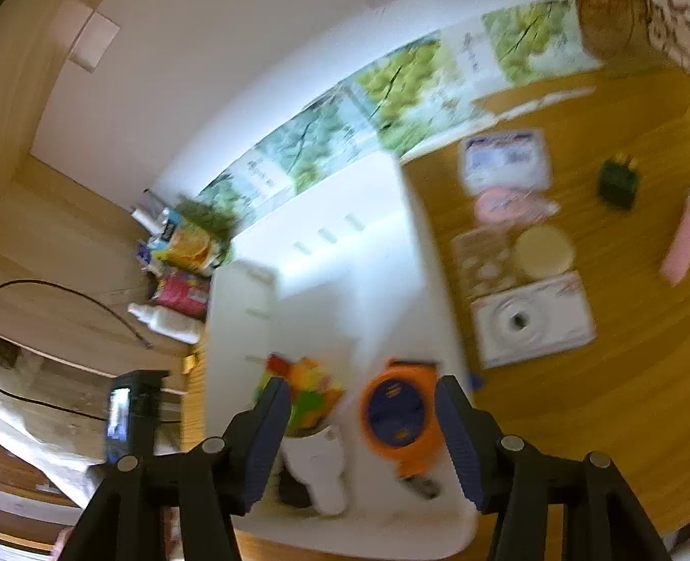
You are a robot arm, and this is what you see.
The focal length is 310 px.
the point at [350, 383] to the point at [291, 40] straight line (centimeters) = 39.2
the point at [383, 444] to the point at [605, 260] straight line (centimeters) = 23.3
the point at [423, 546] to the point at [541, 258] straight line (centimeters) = 22.0
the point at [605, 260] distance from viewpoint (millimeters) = 188
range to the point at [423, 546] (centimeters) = 12.5
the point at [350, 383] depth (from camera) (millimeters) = 281
